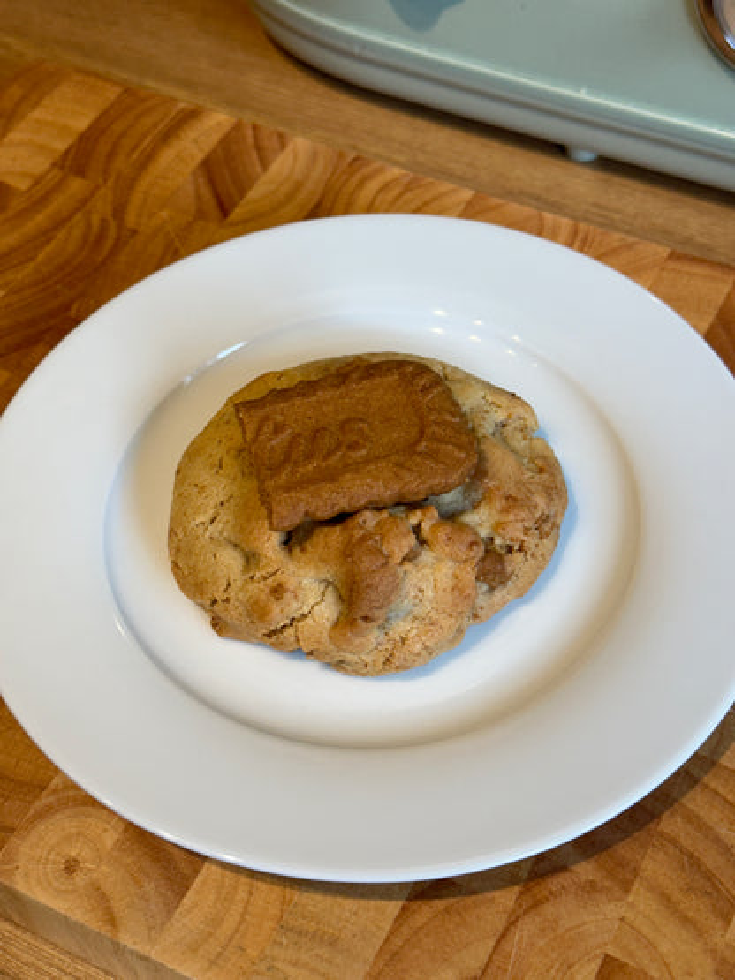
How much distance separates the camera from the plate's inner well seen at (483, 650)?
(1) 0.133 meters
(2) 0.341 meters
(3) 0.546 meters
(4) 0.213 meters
(2) 0.341 meters
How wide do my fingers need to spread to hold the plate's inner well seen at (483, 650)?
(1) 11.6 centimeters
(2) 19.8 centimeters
(1) 11.6 centimeters
